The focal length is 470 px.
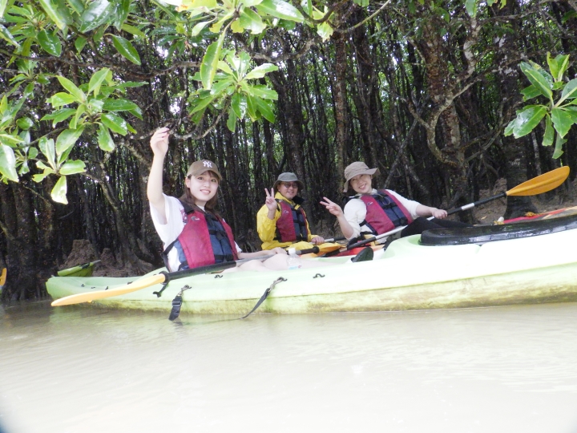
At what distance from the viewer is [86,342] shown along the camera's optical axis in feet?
7.14

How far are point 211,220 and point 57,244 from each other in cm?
486

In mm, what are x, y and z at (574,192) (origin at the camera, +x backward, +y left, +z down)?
(-4695, -2845, -243)

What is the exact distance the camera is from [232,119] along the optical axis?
7.29ft

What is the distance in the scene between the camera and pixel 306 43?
10.2 ft

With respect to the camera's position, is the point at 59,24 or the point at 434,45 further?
the point at 434,45

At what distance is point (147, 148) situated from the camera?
4.02m

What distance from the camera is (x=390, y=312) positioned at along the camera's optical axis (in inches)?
84.2

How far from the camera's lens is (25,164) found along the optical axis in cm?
191

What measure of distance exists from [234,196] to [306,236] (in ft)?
6.72

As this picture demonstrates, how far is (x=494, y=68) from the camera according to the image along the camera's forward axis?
3629 mm

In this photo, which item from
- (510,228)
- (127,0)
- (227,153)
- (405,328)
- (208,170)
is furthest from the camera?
(227,153)

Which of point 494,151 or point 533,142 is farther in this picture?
point 494,151

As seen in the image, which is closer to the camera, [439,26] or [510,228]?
[510,228]

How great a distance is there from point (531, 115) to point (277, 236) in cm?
241

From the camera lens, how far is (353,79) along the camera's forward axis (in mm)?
4992

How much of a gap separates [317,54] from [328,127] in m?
1.43

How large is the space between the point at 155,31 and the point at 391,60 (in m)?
3.22

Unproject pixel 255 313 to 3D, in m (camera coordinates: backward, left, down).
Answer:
(-2.51, 0.18, 0.52)

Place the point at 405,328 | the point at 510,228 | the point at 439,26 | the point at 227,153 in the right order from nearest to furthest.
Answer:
the point at 405,328 → the point at 510,228 → the point at 439,26 → the point at 227,153

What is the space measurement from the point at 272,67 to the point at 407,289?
3.65ft

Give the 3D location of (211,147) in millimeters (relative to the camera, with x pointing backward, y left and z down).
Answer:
(-6051, 980, -877)

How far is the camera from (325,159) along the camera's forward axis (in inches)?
243
